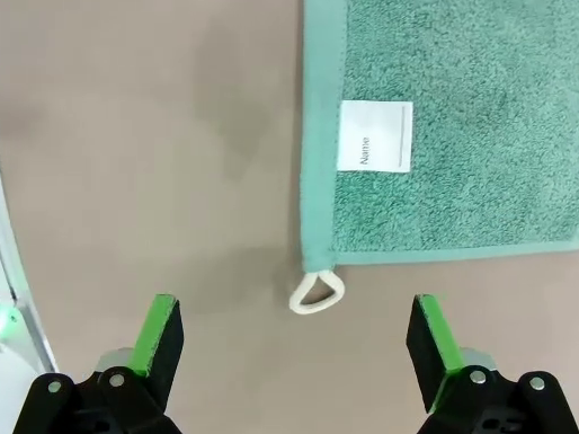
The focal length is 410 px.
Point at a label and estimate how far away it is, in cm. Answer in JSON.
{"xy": [376, 136], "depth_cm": 17.7}
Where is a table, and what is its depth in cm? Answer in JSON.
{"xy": [147, 90], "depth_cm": 16.7}
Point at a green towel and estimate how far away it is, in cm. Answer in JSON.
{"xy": [483, 69], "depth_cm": 16.8}
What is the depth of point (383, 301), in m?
0.215
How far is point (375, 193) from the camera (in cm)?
18.9
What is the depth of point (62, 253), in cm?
19.5
